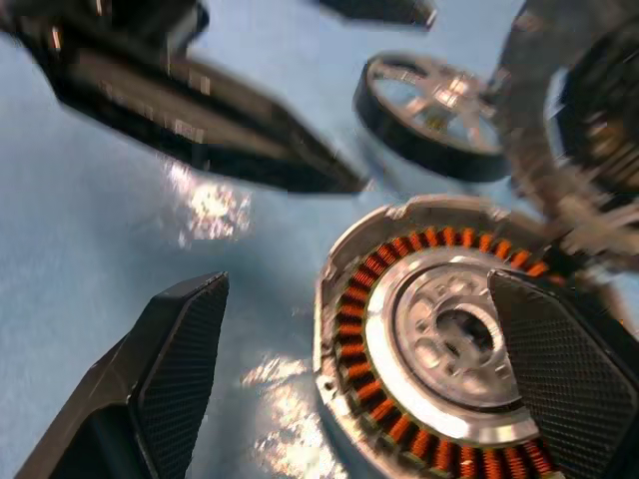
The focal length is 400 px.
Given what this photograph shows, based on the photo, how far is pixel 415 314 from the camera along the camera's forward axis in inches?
4.79

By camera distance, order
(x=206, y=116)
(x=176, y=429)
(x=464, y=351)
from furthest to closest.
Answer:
1. (x=464, y=351)
2. (x=206, y=116)
3. (x=176, y=429)

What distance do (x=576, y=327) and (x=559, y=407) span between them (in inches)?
0.68

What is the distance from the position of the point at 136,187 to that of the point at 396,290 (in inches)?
5.18

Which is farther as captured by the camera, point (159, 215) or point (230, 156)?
point (159, 215)

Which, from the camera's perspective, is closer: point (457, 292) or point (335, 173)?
point (335, 173)

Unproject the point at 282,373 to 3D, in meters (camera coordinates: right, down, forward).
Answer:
(-0.012, 0.047, 0.140)

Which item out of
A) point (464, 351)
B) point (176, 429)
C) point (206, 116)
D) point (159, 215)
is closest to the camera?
point (176, 429)

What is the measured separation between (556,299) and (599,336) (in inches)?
0.45

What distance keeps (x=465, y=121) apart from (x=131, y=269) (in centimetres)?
16.2

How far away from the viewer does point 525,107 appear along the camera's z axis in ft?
0.392

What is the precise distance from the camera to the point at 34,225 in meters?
0.165

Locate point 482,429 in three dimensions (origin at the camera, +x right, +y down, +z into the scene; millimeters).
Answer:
(45, 51, 104)

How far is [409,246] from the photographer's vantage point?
137mm

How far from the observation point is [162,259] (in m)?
0.164

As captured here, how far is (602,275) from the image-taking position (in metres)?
0.123

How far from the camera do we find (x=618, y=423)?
62mm

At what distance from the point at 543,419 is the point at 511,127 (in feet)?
0.285

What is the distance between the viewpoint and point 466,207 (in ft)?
0.453

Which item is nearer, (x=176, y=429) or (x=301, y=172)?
(x=176, y=429)

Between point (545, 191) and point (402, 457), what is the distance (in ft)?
0.303

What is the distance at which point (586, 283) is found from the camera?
127mm

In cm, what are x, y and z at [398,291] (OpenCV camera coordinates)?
(2.7, 1.7, 12.6)
